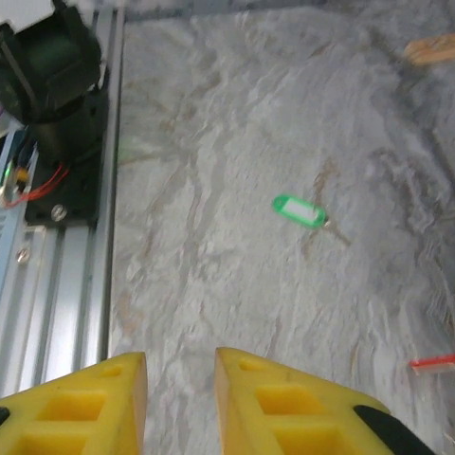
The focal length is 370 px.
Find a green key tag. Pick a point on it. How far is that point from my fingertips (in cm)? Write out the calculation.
Where the fingertips would meet: pixel (181, 368), depth ≈ 9.3 cm
Green key tag: pixel (293, 208), depth ≈ 34.3 cm
Forward = object depth - fingertip depth = 34.3 - 9.3 = 25.0 cm
Right of the fingertips ≈ 10.6 cm
Down from the fingertips ≈ -5.4 cm
Straight-line distance = √(forward² + right² + down²) = √(25.0² + 10.6² + (-5.4)²) = 27.7 cm
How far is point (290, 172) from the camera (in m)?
0.370
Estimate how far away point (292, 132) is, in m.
0.401
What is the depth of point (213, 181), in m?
0.371
